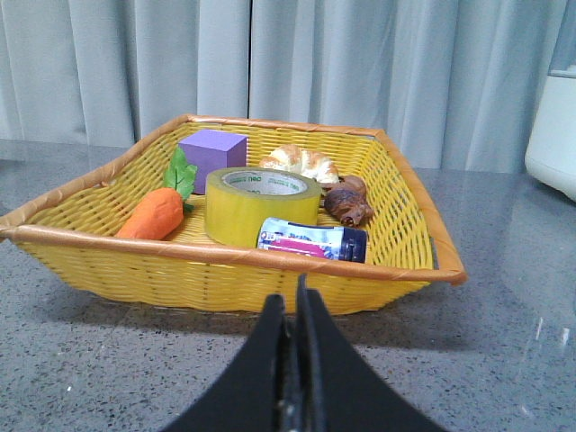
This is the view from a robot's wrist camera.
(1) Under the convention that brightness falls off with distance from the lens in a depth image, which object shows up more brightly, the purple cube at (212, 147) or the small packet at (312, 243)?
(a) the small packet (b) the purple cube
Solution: (a) the small packet
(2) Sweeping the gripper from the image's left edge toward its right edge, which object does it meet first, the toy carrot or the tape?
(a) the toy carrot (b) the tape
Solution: (a) the toy carrot
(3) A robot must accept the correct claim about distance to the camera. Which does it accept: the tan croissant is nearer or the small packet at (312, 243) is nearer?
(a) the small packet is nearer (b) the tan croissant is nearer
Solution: (a) the small packet is nearer
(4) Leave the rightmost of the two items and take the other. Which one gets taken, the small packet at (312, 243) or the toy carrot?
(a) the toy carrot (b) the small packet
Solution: (a) the toy carrot
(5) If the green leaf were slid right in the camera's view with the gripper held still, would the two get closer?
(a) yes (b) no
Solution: (a) yes
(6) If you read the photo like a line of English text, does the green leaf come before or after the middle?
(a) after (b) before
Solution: (b) before
